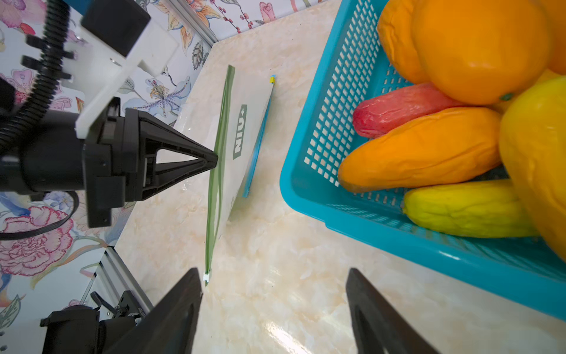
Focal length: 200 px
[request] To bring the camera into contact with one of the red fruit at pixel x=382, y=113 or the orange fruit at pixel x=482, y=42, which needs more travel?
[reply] the red fruit
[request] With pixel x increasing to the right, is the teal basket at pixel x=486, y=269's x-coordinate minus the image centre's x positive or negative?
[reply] positive
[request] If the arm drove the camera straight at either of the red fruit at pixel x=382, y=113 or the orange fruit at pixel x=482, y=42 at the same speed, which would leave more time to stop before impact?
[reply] the red fruit
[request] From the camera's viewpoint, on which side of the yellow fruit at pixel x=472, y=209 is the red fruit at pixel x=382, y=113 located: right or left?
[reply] left
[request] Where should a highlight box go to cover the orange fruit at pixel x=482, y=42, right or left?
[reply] right
